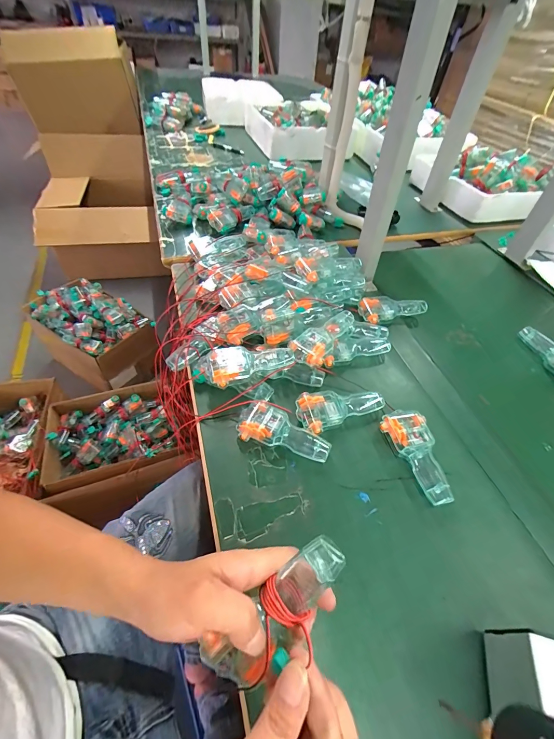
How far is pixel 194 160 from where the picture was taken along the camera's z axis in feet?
3.51

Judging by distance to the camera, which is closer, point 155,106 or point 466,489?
point 466,489

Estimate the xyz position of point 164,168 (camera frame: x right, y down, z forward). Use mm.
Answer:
(-365, -650, 1024)

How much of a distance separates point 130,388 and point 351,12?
3.375 feet

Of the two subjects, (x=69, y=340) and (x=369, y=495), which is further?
(x=69, y=340)

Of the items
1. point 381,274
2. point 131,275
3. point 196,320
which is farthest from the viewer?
point 131,275

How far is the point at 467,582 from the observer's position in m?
0.33

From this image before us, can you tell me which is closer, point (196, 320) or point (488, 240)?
point (196, 320)

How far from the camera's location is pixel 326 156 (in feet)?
2.49

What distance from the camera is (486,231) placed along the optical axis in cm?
85.8

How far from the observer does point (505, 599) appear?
0.32 meters

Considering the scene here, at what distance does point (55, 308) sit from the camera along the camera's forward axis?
121.3 cm

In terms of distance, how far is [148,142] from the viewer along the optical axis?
45.78 inches

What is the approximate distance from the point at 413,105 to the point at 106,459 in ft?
3.51

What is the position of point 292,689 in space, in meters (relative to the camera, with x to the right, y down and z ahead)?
(0.010, 0.193, 0.191)

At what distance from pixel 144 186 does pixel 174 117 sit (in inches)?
34.60

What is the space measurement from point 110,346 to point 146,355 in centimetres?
13.4

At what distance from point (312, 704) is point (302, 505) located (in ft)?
0.63

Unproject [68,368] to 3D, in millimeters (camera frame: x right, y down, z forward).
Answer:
(-973, -6, 1480)

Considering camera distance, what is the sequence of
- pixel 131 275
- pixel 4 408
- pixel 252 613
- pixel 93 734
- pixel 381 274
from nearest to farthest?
pixel 252 613
pixel 93 734
pixel 381 274
pixel 4 408
pixel 131 275

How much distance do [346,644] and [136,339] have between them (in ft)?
3.75

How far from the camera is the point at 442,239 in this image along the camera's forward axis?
0.82 meters

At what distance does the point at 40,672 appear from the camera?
11.84 inches
